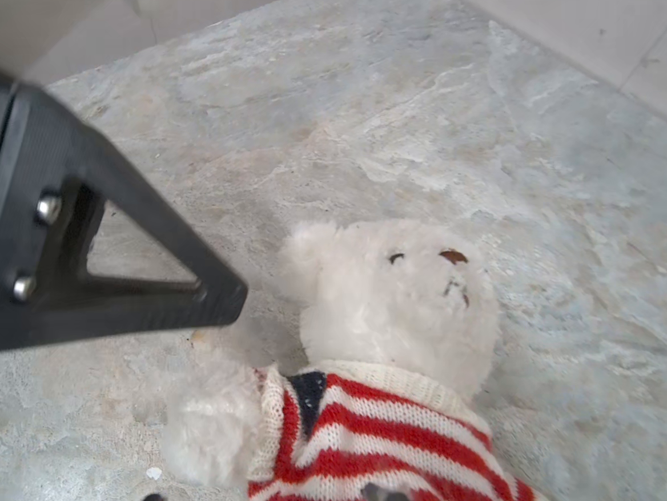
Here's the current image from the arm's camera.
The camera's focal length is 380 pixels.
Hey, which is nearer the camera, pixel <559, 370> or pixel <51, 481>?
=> pixel <51, 481>
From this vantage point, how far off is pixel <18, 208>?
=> 0.085 m
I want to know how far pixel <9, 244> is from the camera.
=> 0.085 m
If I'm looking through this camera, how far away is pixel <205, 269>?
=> 0.118 m
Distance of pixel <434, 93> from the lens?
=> 0.466 m
